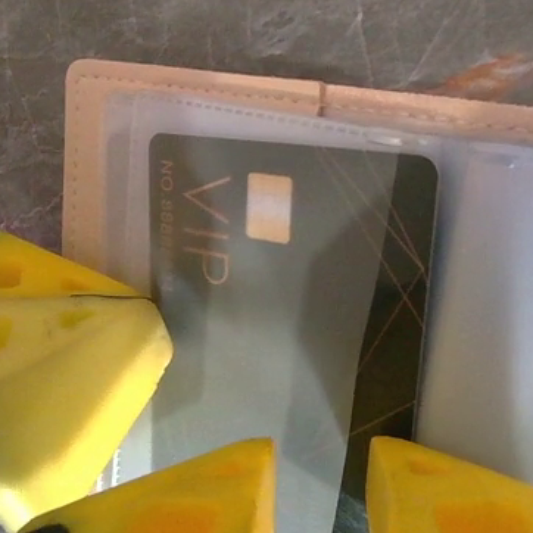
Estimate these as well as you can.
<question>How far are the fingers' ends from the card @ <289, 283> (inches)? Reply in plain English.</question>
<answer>About 1.2 inches straight-line.</answer>
